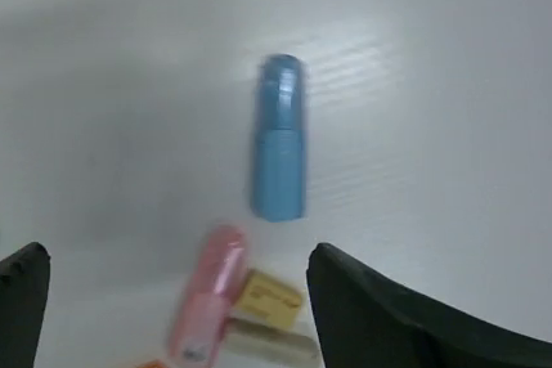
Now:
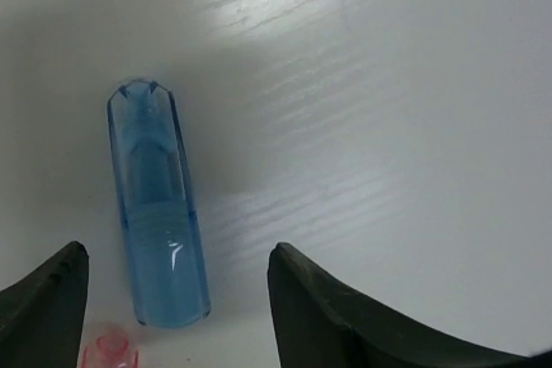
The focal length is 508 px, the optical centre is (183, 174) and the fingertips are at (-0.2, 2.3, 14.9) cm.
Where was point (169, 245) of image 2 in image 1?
[285, 161]
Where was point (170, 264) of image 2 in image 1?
[283, 175]
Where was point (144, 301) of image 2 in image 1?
[261, 199]
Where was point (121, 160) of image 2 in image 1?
[263, 102]
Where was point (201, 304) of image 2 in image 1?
[298, 208]
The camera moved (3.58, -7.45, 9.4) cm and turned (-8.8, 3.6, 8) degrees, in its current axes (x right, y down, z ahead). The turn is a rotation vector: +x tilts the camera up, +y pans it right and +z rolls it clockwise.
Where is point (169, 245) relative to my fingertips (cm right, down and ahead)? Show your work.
Same point in image 1: (285, 161)
Lens distortion: small
Without the rotation = (285, 161) rotated by (8.8, -3.6, -8) degrees = (245, 71)
Shift in y = 71 - 245 = -174 px
Pixels from centre = 71 - 174 = -103 px
Depth = (focal length * move down - pixels from centre * move ahead) / shift = (508 * (-7.45) - (-103) * 9.4) / (-174) = (-3784.6 - (-968.2)) / (-174) = -2816.4 / (-174) = 16.2 cm
Right of the camera = (x - centre x) * depth / focal length = (169 - 183) * 16.2 / 508 = -0.4 cm
Down from the camera = (y - centre y) * depth / focal length = (245 - 174) * 16.2 / 508 = 2.3 cm
Offset = (right, down, depth) - fingertips = (-0.4, 2.3, 16.2) - (-0.2, 2.3, 14.9) = (-0.2, 0.0, 1.3) cm
Between the fingers? maybe
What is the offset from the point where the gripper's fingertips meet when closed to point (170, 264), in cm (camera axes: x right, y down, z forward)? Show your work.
Same point in image 1: (283, 175)
Lens distortion: small
Without the rotation = (283, 175) rotated by (8.8, -3.6, -8) degrees = (245, 85)
Shift in y = 85 - 264 = -179 px
Pixels from centre = 85 - 174 = -89 px
Depth = (focal length * move down - pixels from centre * move ahead) / shift = (508 * (-7.45) - (-89) * 9.4) / (-179) = (-3784.6 - (-836.6)) / (-179) = -2948 / (-179) = 16.5 cm
Right of the camera = (x - centre x) * depth / focal length = (170 - 183) * 16.5 / 508 = -0.4 cm
Down from the camera = (y - centre y) * depth / focal length = (264 - 174) * 16.5 / 508 = 2.9 cm
Offset = (right, down, depth) - fingertips = (-0.4, 2.9, 16.5) - (-0.2, 2.3, 14.9) = (-0.2, 0.6, 1.6) cm
Between the fingers? maybe
